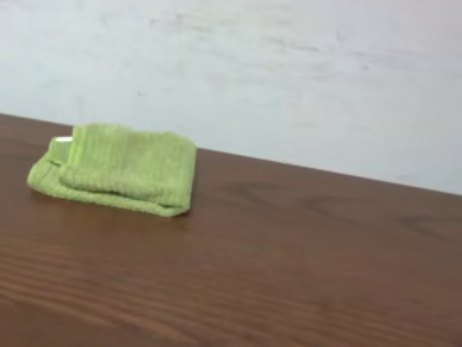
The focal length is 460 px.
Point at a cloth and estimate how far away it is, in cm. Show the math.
Location: (119, 167)
Edge pixels: (46, 153), (193, 179)
Apparent size = √((193 − 46)² + (179 − 153)²) = 149 px
Real size ≈ 16.0 cm
Distance from the camera = focal length × real size / apparent size = 460 × 16.0 / 149 = 49.4 cm
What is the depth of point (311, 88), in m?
0.577
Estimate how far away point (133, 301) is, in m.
0.356
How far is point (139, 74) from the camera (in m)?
0.601
